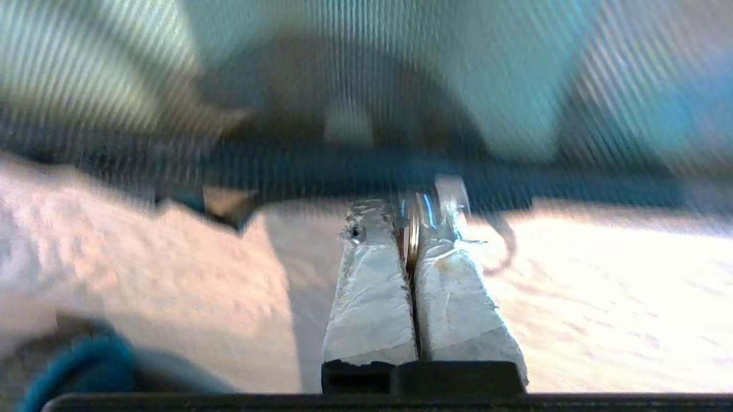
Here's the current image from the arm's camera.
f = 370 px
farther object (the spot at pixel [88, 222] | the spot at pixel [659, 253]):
the spot at pixel [88, 222]
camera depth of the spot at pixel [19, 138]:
28 cm
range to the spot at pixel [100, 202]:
31 cm
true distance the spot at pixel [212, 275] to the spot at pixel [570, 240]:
30 cm
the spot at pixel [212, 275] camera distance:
34 cm
